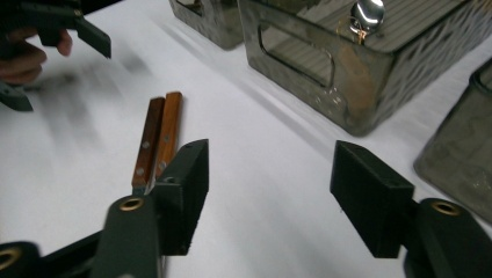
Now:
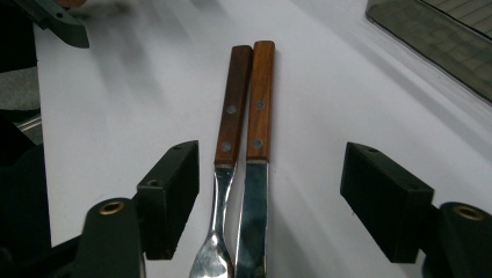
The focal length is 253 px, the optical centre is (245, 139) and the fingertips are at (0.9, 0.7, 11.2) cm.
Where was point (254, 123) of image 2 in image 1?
[161, 152]
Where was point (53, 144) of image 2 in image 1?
[6, 194]
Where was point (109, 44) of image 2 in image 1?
[58, 107]
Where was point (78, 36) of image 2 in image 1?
[23, 105]
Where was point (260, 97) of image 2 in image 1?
[166, 133]
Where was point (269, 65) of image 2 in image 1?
[175, 109]
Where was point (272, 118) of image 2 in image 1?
[178, 147]
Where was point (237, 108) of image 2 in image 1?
[150, 143]
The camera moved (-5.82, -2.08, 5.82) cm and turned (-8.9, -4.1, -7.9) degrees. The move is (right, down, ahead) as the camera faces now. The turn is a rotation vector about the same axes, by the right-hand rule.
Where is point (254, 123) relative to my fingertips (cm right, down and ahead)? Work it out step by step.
Match in image 1: (161, 152)
Lens distortion: small
Corrected for the turn = (161, 152) rotated by (8.9, 4.1, 7.9) degrees = (182, 103)
Shift in x = 182 - 254 = -72 px
Pixels from centre = 182 - 245 = -63 px
Depth = (focal length * move right - pixels from centre * move ahead) / shift = (253 * (-5.82) - (-63) * 5.82) / (-72) = (-1472.46 - (-366.66)) / (-72) = -1105.8 / (-72) = 15.4 cm
Right of the camera = (x - centre x) * depth / focal length = (254 - 245) * 15.4 / 253 = 0.5 cm
Down from the camera = (y - centre y) * depth / focal length = (123 - 139) * 15.4 / 253 = -1.0 cm
Offset = (right, down, depth) - fingertips = (0.5, -1.0, 15.4) - (0.9, 0.7, 11.2) = (-0.4, -1.7, 4.2) cm
Between the fingers? no
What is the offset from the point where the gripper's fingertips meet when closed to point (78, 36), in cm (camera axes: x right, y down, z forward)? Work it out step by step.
Match in image 1: (23, 105)
Lens distortion: small
Corrected for the turn = (23, 105) rotated by (8.9, 4.1, 7.9) degrees = (54, 38)
Shift in x = 54 - 78 = -24 px
Pixels from centre = 54 - 245 = -191 px
Depth = (focal length * move right - pixels from centre * move ahead) / shift = (253 * (-5.82) - (-191) * 5.82) / (-24) = (-1472.46 - (-1111.62)) / (-24) = -360.84 / (-24) = 15.0 cm
Right of the camera = (x - centre x) * depth / focal length = (78 - 245) * 15.0 / 253 = -9.9 cm
Down from the camera = (y - centre y) * depth / focal length = (36 - 139) * 15.0 / 253 = -6.1 cm
Offset = (right, down, depth) - fingertips = (-9.9, -6.1, 15.0) - (0.9, 0.7, 11.2) = (-10.8, -6.8, 3.8) cm
Between the fingers? no
